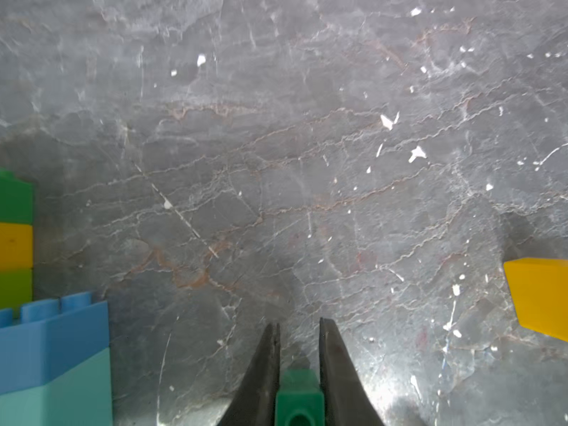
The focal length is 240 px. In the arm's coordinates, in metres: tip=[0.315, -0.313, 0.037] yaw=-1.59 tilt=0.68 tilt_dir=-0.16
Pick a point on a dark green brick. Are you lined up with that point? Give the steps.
Dark green brick: pixel (298, 402)
Spot straight below the gripper: (296, 323)
Error right in the image ≈ -0.005 m
Error up in the image ≈ -0.006 m
Image right, in the arm's axes = (cos(yaw), sin(yaw)) = (cos(-1.59), sin(-1.59)) = (-0.019, -1.000)
Image up, in the arm's axes = (-sin(yaw), cos(yaw)) = (1.000, -0.019)
Move = error right × image right + error up × image up = -0.005 × (-0.019, -1.000) + (-0.006) × (1.000, -0.019) = (-0.006, 0.005) m
Target = tip + move = (0.315, -0.313) + (-0.006, 0.005) = (0.309, -0.308) m
Length of the move = √((-0.006)² + 0.005²) = 0.008 m
Lined up (within 0.02 m)? 0.008 < 0.02, so yes
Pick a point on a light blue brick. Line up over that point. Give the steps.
Light blue brick: pixel (60, 391)
Spot straight below the gripper: (296, 323)
Error right in the image ≈ -0.086 m
Error up in the image ≈ -0.013 m
Image right, in the arm's axes = (cos(yaw), sin(yaw)) = (cos(-1.59), sin(-1.59)) = (-0.019, -1.000)
Image up, in the arm's axes = (-sin(yaw), cos(yaw)) = (1.000, -0.019)
Move = error right × image right + error up × image up = -0.086 × (-0.019, -1.000) + (-0.013) × (1.000, -0.019) = (-0.011, 0.086) m
Target = tip + move = (0.315, -0.313) + (-0.011, 0.086) = (0.304, -0.227) m
Length of the move = √((-0.011)² + 0.086²) = 0.087 m
Lined up to begin with (within 0.02 m)? 0.087 ≥ 0.02, so no
